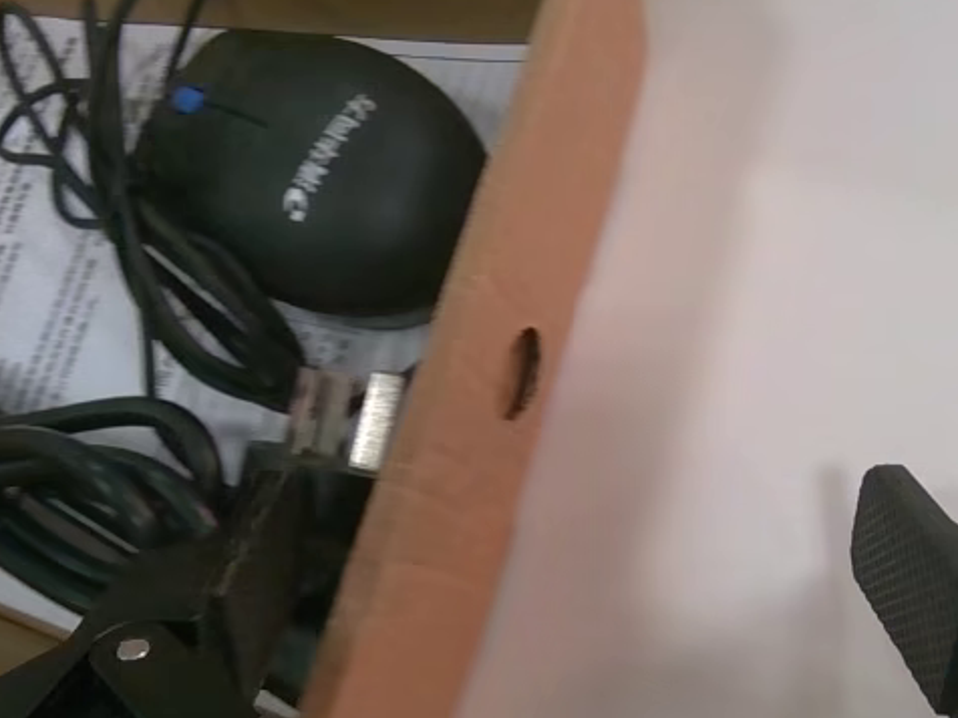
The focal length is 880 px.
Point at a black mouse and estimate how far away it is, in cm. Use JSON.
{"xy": [308, 153], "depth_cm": 18.5}
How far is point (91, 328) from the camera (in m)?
0.240
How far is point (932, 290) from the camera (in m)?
0.178
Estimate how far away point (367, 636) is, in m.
0.143
